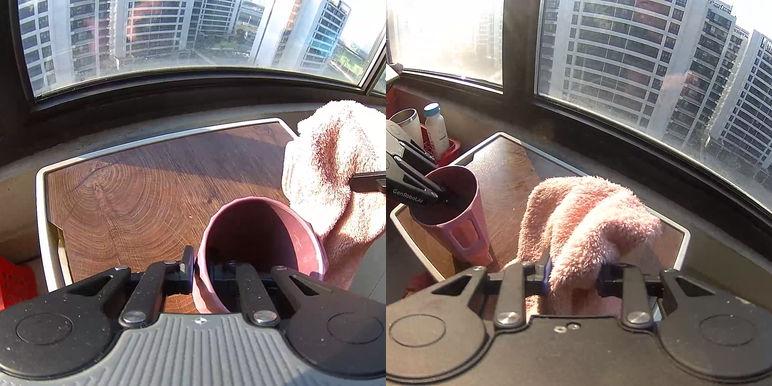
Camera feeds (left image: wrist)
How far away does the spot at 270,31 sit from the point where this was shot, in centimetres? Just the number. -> 35.5
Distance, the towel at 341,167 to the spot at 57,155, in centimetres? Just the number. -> 33.5
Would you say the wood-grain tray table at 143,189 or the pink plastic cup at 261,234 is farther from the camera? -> wood-grain tray table
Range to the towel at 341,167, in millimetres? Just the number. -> 148
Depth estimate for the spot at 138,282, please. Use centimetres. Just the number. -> 8.7
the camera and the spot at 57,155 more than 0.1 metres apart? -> yes
